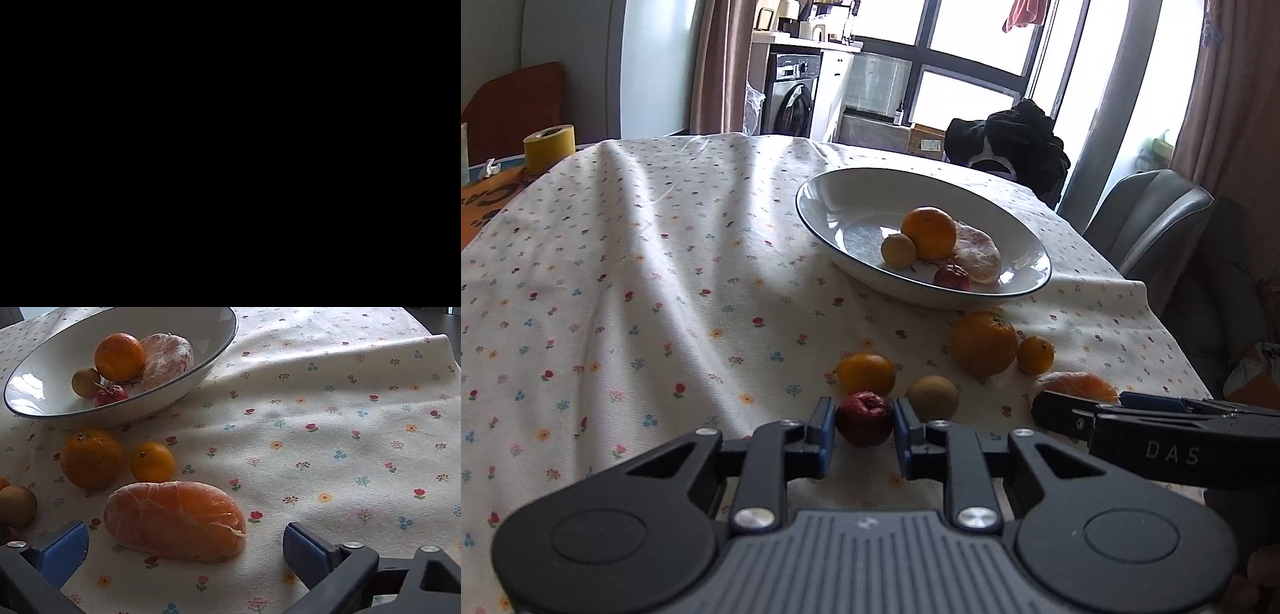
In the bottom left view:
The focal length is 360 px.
Query: How wide is the peeled citrus at [174, 522], so I know how far to open the claw?
1. 3.8 centimeters 2. 1.9 centimeters
Result: 1
Query: how far the white bowl at [50, 363] from the brown round fruit at [15, 505]
1. 36.9 centimeters 2. 18.5 centimeters 3. 9.2 centimeters 4. 4.6 centimeters
Result: 2
Query: Is it the white bowl at [50, 363] or the peeled citrus at [174, 522] that's closer to the camera?
1. the white bowl 2. the peeled citrus
Result: 2
